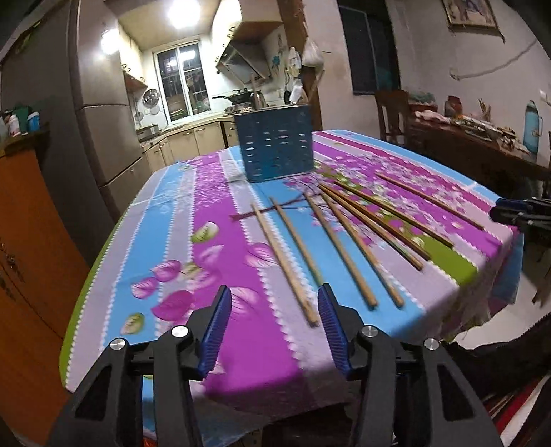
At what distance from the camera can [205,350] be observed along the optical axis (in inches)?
2.64

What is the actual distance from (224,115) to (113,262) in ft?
9.347

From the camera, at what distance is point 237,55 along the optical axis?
1.888 metres

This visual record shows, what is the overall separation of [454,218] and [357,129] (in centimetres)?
174.8

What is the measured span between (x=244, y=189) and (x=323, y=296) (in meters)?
0.339

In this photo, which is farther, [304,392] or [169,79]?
[169,79]

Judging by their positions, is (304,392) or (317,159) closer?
(304,392)

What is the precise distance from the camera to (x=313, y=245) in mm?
250

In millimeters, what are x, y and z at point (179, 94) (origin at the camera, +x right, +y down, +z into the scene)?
(-1534, -2088, 2855)

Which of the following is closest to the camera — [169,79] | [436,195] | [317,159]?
[436,195]

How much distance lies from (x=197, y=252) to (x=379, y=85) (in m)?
2.296

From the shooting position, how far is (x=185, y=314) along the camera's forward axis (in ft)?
0.616

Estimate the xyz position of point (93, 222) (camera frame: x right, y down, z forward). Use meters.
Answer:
(-0.794, -0.012, 0.716)

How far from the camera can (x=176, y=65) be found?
2.579 metres

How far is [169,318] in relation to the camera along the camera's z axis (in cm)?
18.4

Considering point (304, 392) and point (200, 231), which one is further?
point (200, 231)

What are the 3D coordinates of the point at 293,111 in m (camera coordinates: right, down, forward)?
(0.034, -0.208, 0.368)

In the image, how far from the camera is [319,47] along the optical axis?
1.260 metres

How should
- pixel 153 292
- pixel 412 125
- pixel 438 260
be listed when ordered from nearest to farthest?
pixel 438 260
pixel 153 292
pixel 412 125

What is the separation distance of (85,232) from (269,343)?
102.1cm

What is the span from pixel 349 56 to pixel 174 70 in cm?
272.3

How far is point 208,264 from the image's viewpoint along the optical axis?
0.812 feet

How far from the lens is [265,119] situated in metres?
0.369
